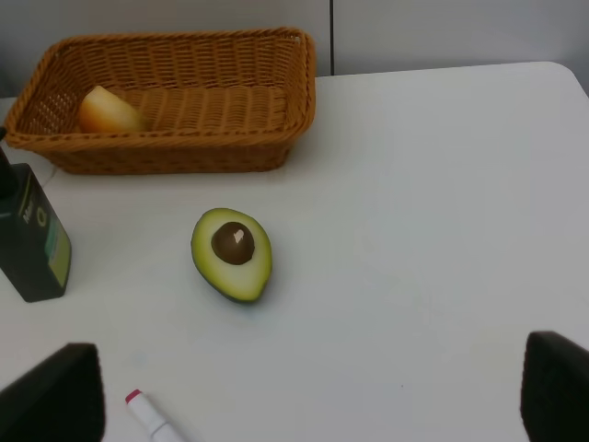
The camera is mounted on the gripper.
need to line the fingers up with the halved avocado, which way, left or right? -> left
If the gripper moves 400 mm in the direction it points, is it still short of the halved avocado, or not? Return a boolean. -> false
